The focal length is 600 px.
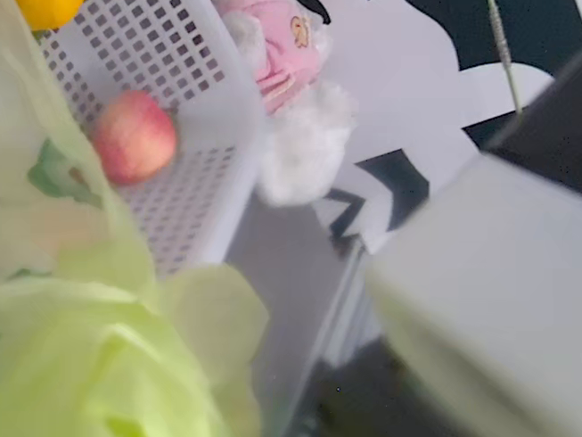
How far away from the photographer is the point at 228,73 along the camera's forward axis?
446mm

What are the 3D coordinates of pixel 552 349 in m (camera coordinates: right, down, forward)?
(0.022, 0.011, 0.065)

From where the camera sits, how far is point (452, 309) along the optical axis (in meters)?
0.070

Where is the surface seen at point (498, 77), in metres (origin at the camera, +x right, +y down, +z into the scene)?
(0.197, -0.137, 0.714)

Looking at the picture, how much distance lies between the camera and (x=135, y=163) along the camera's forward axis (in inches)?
16.18

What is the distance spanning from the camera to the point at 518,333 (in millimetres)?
66

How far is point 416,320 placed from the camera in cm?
7.2

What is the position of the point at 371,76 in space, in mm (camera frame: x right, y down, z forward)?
(79, -152, 743)

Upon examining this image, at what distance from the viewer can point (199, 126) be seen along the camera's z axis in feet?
1.491

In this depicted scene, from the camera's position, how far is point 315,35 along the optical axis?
25.68 inches

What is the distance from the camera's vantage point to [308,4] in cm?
72.1

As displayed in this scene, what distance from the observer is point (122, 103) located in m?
0.411
